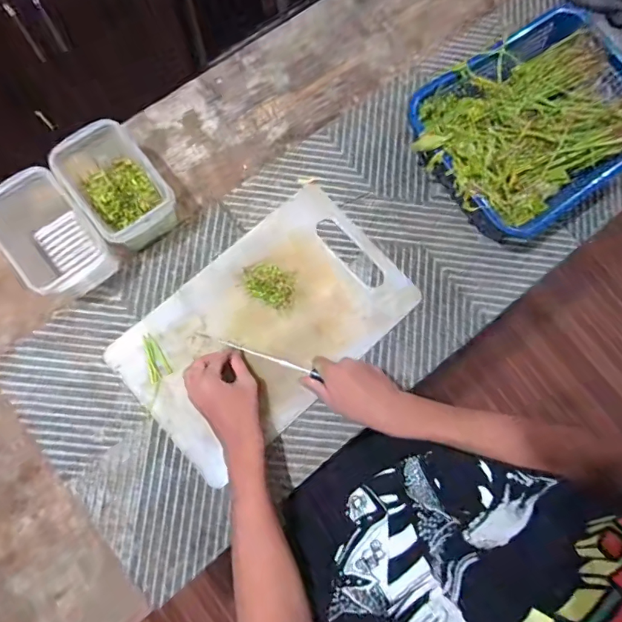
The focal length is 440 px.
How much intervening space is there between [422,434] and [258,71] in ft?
2.01

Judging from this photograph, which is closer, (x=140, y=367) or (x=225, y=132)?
(x=140, y=367)

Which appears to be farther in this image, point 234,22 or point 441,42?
point 234,22

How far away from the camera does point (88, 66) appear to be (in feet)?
3.58

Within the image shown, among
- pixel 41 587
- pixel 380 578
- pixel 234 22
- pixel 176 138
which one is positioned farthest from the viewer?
pixel 234 22

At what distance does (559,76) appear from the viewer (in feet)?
2.24

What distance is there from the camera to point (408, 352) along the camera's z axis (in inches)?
25.04

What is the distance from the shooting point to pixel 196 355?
61.9 centimetres

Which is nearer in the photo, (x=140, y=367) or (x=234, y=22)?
(x=140, y=367)

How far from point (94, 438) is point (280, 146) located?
1.674ft

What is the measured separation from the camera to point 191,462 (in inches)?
23.52

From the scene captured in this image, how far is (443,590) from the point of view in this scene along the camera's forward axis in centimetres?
35.0

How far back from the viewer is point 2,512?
59.0cm

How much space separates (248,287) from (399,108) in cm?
38.1

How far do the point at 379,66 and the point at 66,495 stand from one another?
807 millimetres

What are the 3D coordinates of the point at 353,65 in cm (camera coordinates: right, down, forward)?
(7.0, -40.7, 73.4)

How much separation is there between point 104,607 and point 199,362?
1.069 ft

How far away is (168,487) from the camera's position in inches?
23.34

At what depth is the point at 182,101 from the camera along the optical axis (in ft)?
2.36

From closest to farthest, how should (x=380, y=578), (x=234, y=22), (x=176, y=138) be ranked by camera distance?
(x=380, y=578)
(x=176, y=138)
(x=234, y=22)

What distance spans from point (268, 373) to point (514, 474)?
32.6 centimetres

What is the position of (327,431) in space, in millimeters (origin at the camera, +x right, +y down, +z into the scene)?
(23, 169, 620)

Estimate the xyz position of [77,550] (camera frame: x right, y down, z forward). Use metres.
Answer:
(-0.307, 0.315, 0.580)
